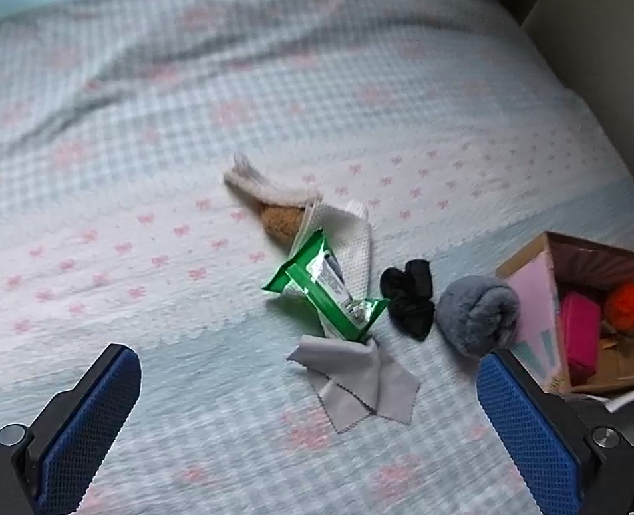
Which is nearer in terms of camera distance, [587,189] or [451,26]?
[587,189]

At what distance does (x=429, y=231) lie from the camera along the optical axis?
0.47 m

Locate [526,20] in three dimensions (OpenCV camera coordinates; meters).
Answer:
(0.579, -0.641, 0.881)

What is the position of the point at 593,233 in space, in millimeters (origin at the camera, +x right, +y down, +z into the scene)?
(443, -32, 551)

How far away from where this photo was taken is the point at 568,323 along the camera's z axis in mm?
420

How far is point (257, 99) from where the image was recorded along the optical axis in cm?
48.2

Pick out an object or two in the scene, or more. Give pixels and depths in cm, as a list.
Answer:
- bed (111, 173): 39.2 cm

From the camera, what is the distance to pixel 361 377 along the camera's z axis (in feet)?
1.18

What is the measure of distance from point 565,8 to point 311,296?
3.327ft

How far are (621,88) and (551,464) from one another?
1.04 meters

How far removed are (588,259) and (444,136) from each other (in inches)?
10.25

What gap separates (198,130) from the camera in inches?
17.38

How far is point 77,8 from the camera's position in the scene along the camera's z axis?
17.69 inches

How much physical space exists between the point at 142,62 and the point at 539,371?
22.70 inches

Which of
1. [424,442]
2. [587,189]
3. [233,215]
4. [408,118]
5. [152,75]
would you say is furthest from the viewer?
[587,189]

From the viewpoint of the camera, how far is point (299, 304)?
39.2 cm

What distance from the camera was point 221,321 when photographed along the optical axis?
14.39 inches

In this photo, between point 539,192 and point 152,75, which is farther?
point 539,192
